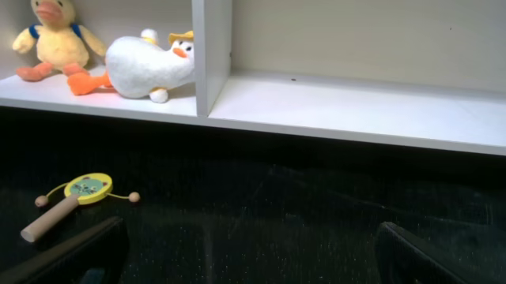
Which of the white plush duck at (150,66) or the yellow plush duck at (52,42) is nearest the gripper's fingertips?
The white plush duck
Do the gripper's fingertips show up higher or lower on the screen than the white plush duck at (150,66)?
Lower
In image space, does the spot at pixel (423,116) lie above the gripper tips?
Yes
